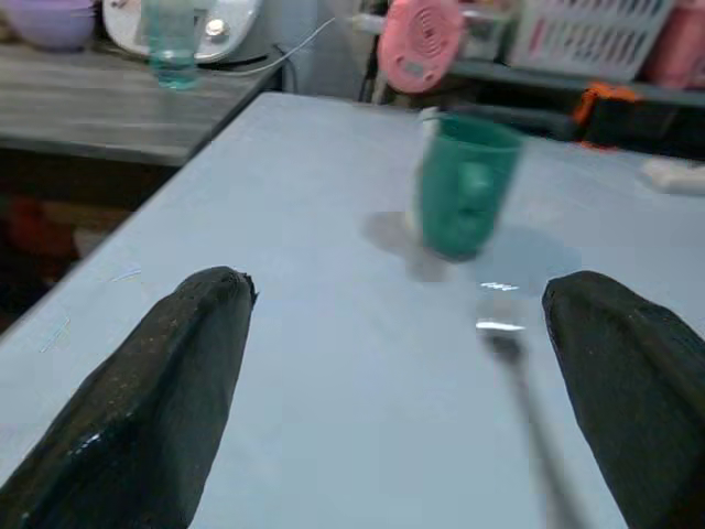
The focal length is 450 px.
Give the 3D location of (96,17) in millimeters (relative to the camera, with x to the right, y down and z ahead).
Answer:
(-469, -442, 821)

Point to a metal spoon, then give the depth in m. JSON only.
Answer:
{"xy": [512, 332], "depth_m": 0.285}

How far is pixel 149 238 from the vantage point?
331 mm

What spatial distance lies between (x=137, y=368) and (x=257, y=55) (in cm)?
92.2

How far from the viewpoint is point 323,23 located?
3.209ft

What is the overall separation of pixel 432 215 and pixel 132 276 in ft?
0.694

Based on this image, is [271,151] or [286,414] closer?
[286,414]

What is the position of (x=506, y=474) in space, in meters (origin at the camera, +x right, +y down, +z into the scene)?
(0.070, 0.098, 0.201)

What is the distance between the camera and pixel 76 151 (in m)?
0.467

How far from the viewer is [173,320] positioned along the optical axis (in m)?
0.071

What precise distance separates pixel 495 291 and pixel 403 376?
0.377 feet

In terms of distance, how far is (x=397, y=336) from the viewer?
0.886 ft

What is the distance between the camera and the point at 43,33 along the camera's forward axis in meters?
0.772

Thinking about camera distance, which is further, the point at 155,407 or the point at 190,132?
the point at 190,132

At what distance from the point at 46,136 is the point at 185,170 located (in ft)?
0.533

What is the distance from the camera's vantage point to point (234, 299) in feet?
0.291

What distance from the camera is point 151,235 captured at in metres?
0.336

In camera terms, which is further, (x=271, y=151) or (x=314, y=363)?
(x=271, y=151)
